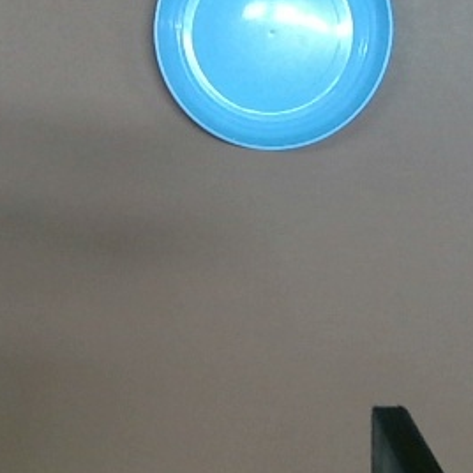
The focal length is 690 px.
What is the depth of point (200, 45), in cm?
58.8
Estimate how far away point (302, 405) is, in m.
0.64
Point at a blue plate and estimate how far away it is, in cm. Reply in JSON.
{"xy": [274, 23], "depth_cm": 58.3}
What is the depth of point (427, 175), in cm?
60.2
